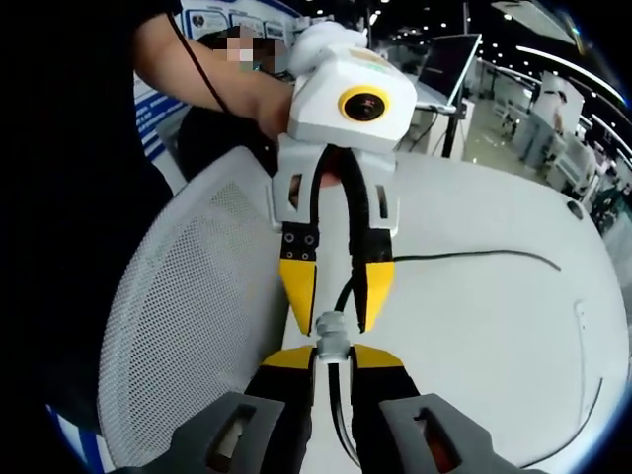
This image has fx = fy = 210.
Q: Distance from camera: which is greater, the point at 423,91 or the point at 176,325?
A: the point at 423,91
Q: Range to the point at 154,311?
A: 14.0 cm
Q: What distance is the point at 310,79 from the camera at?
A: 8.1 cm
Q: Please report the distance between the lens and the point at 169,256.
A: 17.0 cm
